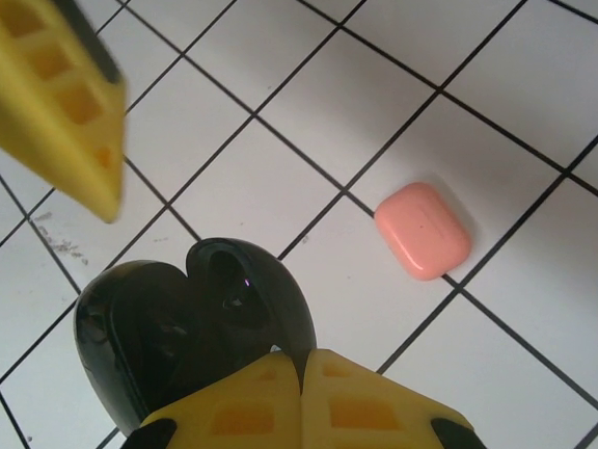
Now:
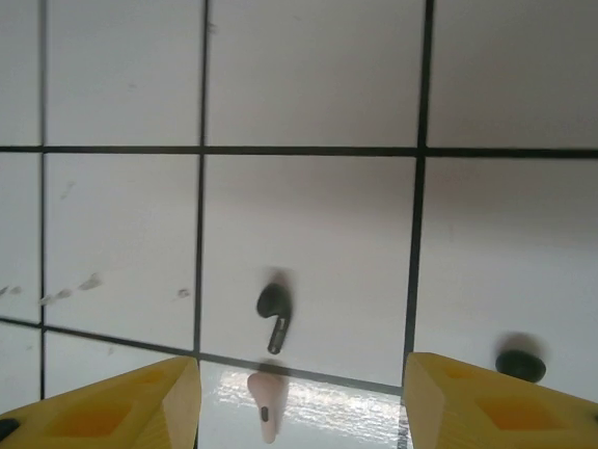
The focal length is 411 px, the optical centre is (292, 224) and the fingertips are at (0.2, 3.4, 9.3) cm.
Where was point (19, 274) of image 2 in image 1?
[94, 255]
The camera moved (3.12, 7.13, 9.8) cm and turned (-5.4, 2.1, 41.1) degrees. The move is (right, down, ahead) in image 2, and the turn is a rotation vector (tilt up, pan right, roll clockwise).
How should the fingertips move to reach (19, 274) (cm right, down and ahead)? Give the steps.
Same point in image 1: (94, 255)
Lens distortion: small
Without the rotation = (94, 255) rotated by (5.4, -2.1, -41.1) degrees = (136, 347)
Parallax in x = 136 - 19 = 117 px
Pixels from centre = 136 - 292 = -156 px
Depth = (focal length * move right - pixels from centre * move ahead) / parallax = (411 * 3.12 - (-156) * 9.8) / 117 = (1282.32 - (-1528.8)) / 117 = 2811.12 / 117 = 24.0 cm
Right of the camera ~ -16.1 cm
Down from the camera ~ 3.0 cm
Offset = (right, down, depth) - fingertips = (-16.1, 3.0, 24.0) - (0.2, 3.4, 9.3) = (-16.3, -0.4, 14.7) cm
If I closed now, would that point be between the fingertips? no
